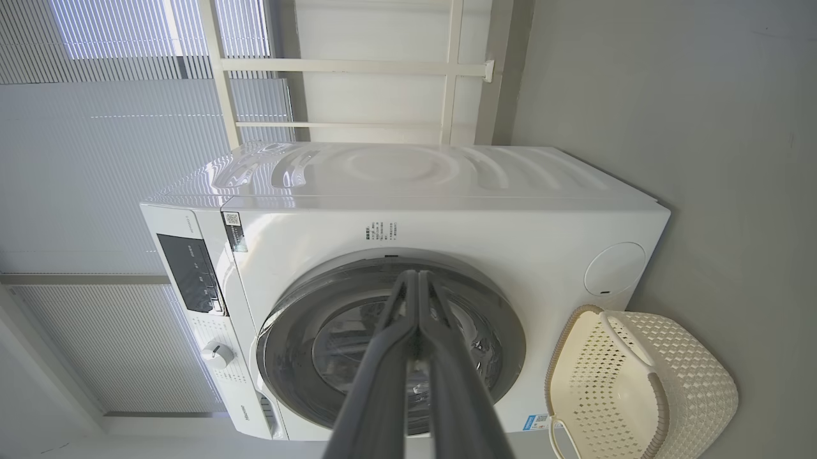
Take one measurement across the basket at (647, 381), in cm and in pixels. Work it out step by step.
True span: about 29.6 cm
Edges: (546, 381), (733, 381)
Span in pixels = 733 - 546 = 187 px
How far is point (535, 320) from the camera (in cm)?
57.4
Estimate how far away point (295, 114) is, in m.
1.169
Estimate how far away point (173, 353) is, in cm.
172.0
